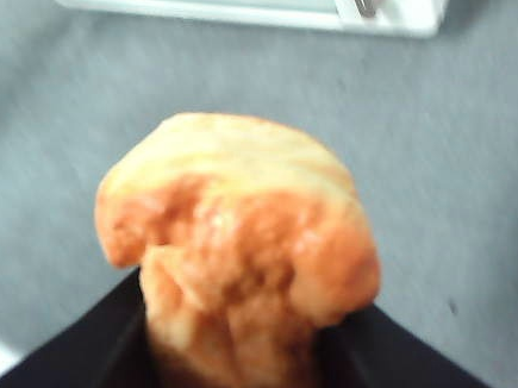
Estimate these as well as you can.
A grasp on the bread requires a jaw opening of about 3.8 cm.
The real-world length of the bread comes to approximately 5.3 cm.
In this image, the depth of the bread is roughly 7.7 cm.
